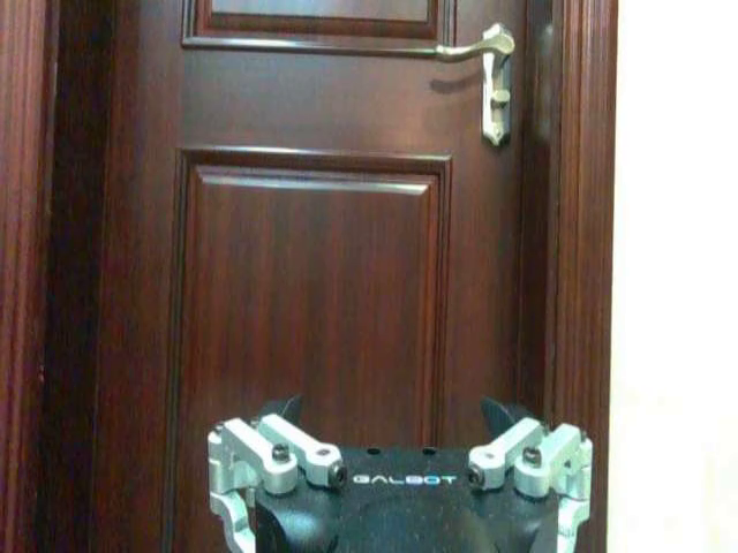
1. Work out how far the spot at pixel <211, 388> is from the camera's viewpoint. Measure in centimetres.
61
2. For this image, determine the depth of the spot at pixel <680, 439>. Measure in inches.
20
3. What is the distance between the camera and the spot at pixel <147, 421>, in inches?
24
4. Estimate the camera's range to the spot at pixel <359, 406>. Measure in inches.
24
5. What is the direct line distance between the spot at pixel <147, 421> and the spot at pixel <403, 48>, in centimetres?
62
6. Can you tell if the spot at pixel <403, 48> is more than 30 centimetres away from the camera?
Yes.
